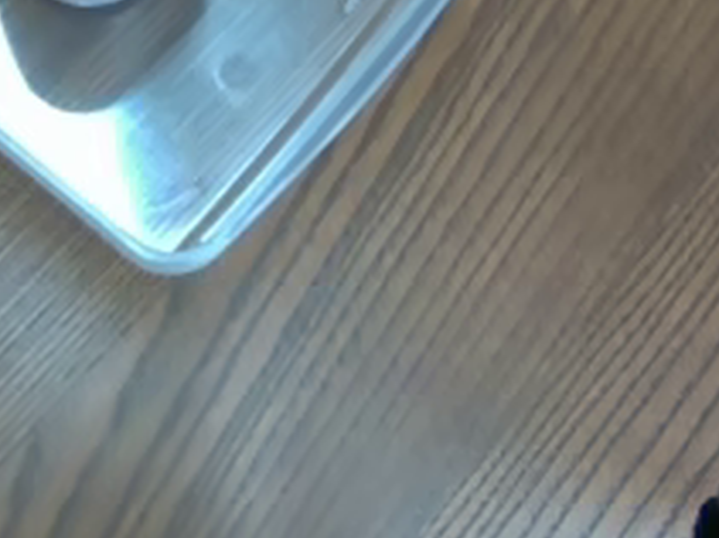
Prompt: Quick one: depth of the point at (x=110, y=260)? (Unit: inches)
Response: About 15 inches

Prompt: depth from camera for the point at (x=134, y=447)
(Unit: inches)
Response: About 15 inches

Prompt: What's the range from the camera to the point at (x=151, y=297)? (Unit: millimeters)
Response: About 388 millimeters

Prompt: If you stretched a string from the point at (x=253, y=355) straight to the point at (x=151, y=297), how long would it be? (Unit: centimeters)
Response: About 4 centimeters

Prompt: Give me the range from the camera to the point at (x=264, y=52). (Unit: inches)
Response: About 16 inches

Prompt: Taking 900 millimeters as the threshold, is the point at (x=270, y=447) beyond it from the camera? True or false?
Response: False

